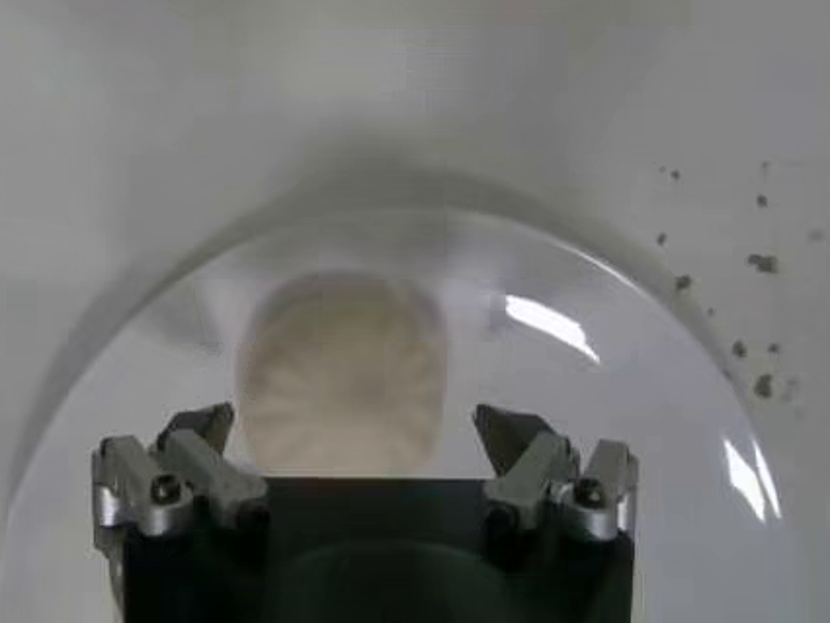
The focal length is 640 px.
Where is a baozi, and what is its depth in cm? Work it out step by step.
Location: (340, 372)
Edge pixels: (237, 373), (444, 373)
Size in pixels = 444 − 237 = 207 px
Physical size ≈ 8.6 cm
Depth = focal length × physical size / size in pixels = 640 × 8.6 / 207 = 26.6 cm
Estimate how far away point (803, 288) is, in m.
0.30
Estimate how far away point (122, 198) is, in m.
0.27
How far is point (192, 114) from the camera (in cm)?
27.6
